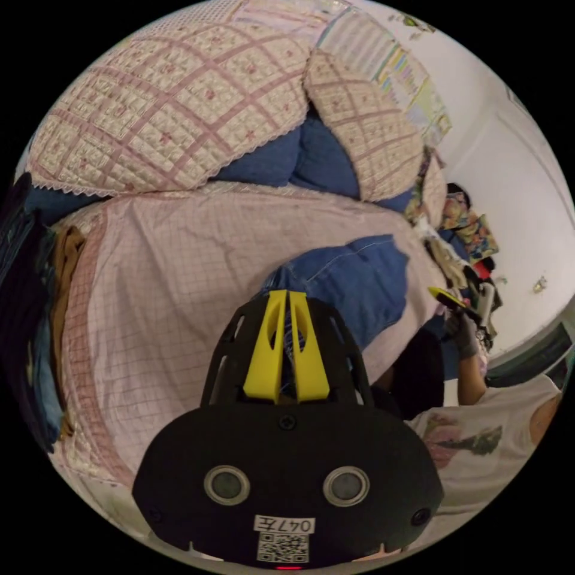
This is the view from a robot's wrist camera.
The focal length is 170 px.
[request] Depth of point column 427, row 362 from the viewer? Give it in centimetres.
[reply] 67.2
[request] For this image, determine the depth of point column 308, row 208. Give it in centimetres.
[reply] 81.0
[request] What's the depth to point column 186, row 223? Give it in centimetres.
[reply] 50.0
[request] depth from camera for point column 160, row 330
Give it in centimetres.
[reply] 33.4
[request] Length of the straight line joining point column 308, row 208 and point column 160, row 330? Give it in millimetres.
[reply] 823
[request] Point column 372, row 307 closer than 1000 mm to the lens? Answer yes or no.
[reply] yes
